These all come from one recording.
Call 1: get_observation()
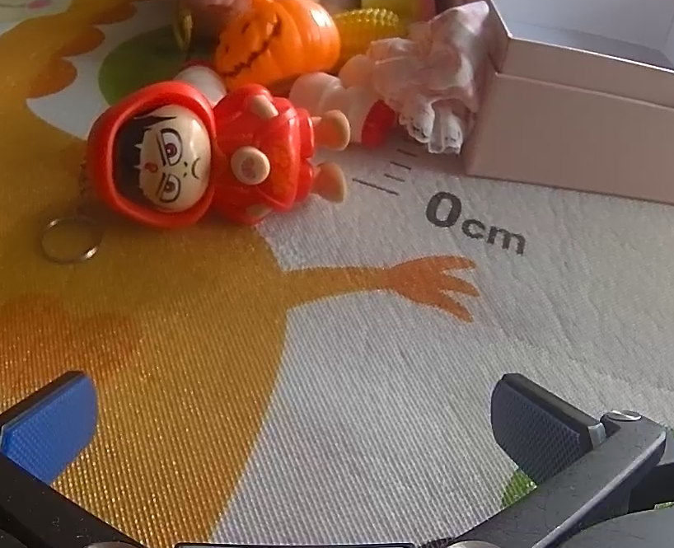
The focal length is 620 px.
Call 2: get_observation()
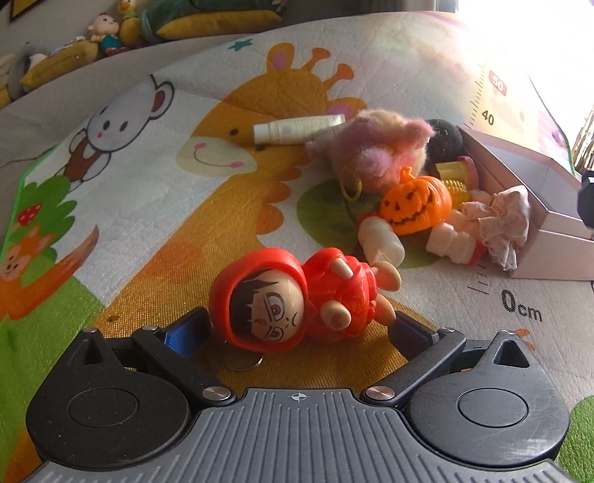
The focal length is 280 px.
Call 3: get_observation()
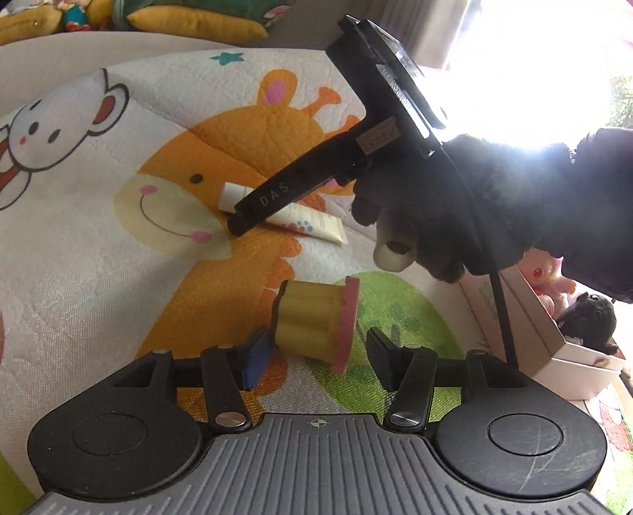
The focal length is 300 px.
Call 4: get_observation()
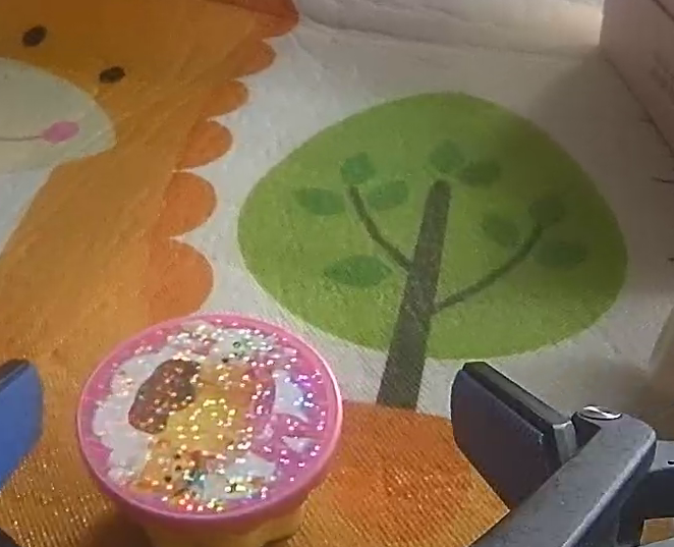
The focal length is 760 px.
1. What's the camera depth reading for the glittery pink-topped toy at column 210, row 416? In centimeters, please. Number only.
14.0
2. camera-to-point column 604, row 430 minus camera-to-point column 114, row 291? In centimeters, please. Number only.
-13.5
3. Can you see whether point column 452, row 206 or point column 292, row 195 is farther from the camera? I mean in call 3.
point column 292, row 195
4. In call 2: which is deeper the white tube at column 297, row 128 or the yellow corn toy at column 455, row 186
white tube
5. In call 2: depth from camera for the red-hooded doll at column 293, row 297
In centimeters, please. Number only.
11.2
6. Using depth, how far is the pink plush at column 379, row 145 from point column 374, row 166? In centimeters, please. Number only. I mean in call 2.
2.6
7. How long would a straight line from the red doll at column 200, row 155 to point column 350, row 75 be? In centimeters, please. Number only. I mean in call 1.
9.4
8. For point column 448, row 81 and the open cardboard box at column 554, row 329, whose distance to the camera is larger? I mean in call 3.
point column 448, row 81
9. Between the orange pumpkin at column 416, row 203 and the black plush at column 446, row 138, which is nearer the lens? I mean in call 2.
orange pumpkin
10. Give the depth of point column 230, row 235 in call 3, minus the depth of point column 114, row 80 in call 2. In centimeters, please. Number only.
-47.2
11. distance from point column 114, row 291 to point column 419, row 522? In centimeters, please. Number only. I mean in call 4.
12.1
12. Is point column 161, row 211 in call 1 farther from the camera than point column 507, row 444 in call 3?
Yes
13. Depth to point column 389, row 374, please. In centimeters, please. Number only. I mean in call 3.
10.4
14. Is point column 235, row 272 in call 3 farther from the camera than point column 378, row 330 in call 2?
Yes
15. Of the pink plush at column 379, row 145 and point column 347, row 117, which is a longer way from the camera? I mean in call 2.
point column 347, row 117
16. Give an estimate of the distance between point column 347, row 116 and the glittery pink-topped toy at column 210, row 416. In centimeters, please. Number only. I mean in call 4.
21.2
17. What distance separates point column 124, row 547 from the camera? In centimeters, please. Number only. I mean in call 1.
6.2
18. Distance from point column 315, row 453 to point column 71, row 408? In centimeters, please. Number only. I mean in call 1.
7.6
